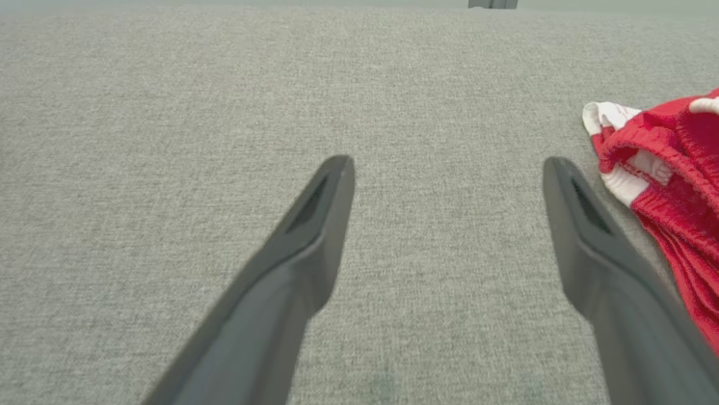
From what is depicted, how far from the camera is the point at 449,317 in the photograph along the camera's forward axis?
0.556ft

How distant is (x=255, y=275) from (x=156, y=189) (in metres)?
0.16

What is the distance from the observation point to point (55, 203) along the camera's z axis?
0.708ft

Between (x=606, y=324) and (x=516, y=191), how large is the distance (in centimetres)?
13.9

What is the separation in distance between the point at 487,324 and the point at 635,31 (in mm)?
292

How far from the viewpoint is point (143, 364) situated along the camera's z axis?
16.8 cm

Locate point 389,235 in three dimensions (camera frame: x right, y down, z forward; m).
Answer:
(0.013, 0.013, 0.194)

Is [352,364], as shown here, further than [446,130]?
No

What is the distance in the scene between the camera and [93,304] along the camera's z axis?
18.3cm

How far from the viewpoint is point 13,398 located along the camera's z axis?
0.16m

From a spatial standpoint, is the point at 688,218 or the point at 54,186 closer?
the point at 688,218

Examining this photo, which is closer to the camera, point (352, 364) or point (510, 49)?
point (352, 364)

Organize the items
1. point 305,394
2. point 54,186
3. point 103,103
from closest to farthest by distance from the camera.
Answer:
point 305,394 < point 54,186 < point 103,103

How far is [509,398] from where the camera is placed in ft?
0.50

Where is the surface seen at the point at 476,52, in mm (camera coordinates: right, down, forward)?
(77, -99, 296)

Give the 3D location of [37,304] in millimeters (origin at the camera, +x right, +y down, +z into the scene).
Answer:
(-112, 35, 184)

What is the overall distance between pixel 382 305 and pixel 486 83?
0.509 ft

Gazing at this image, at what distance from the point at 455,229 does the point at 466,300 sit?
0.106 feet

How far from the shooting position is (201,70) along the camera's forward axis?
0.938 ft

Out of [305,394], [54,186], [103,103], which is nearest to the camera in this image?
[305,394]

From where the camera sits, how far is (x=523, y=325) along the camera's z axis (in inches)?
6.51

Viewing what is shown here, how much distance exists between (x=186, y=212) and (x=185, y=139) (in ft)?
0.16

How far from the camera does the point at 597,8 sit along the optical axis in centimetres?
63.5
